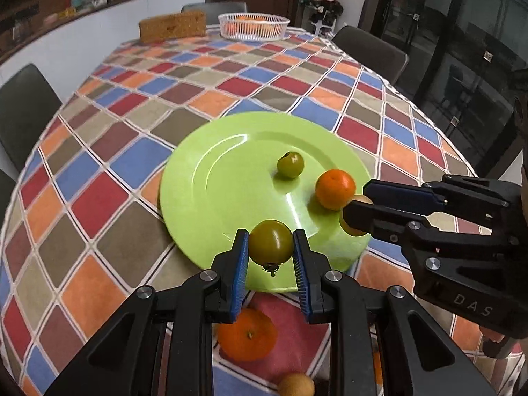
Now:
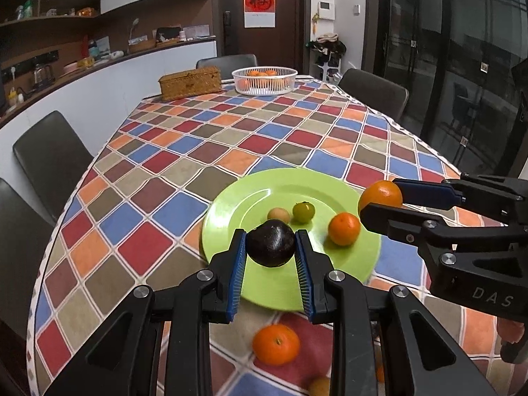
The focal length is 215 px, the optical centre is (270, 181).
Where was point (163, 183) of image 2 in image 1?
[127, 127]
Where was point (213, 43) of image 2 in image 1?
out of view
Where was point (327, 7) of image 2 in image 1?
out of view
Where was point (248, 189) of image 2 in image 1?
[222, 133]
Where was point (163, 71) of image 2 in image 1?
[146, 16]
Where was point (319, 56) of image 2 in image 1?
[313, 13]
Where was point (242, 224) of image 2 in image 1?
[210, 175]
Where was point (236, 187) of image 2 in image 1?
[208, 130]
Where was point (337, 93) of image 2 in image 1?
[330, 47]
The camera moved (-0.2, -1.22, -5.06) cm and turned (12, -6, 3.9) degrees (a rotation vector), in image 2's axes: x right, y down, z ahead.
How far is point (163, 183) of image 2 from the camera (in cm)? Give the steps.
In image 1: (127, 127)
Lens distortion: too large to triangulate
Depth ~ 34.6 cm
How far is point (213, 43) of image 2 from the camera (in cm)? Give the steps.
In image 1: out of view, so can't triangulate
Depth ~ 149.5 cm
